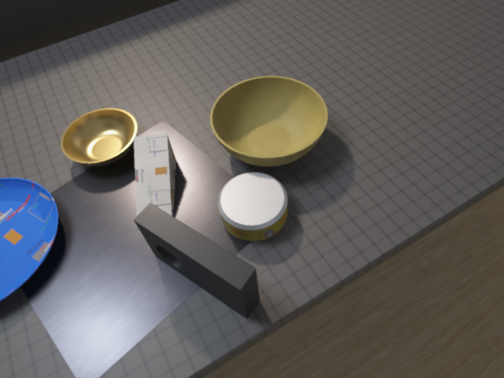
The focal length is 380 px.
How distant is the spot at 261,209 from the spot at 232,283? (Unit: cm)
12 cm
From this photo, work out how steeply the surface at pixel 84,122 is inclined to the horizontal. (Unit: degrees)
66 deg
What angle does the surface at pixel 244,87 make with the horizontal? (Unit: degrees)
78 deg
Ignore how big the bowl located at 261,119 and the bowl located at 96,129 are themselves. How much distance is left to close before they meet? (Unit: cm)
11 cm
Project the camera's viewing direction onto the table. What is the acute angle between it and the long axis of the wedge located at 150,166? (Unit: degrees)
0 deg
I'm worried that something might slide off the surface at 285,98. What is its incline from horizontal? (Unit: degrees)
57 deg
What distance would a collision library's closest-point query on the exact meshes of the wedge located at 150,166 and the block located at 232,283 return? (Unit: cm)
2 cm
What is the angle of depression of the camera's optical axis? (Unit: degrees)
54 deg
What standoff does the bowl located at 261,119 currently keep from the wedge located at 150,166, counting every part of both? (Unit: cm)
6 cm
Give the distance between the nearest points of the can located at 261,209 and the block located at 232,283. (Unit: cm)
5 cm
